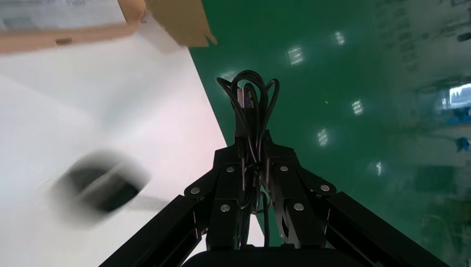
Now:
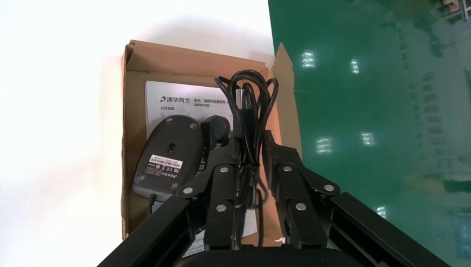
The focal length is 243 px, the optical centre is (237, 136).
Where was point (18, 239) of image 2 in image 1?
out of view
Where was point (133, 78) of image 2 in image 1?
out of view
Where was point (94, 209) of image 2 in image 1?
out of view
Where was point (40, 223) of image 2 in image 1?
out of view
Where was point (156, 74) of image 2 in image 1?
out of view
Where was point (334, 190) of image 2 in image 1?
on the gripper
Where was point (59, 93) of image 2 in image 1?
out of view
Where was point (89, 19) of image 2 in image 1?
out of view
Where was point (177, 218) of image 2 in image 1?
on the gripper
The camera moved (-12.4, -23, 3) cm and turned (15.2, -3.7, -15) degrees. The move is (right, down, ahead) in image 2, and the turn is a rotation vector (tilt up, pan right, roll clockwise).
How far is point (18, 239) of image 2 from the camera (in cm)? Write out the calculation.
Match in image 1: out of view, so can't triangulate
Depth by eye ≈ 20.9 cm
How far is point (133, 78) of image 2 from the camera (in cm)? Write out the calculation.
Match in image 1: out of view, so can't triangulate
Depth by eye ≈ 27.7 cm
